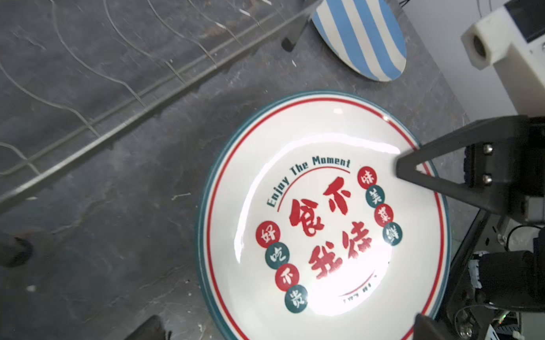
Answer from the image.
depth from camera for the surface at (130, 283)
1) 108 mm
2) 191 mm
2) 191 mm

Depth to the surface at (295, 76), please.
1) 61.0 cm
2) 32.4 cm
2) 32.4 cm

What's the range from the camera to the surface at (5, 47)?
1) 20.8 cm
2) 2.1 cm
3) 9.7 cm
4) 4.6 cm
1) 20.8 cm

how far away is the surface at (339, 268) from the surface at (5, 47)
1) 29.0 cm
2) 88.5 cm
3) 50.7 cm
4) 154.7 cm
1) 29.0 cm

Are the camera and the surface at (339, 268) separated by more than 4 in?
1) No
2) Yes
2) Yes

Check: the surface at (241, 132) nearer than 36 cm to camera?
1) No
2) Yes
2) Yes

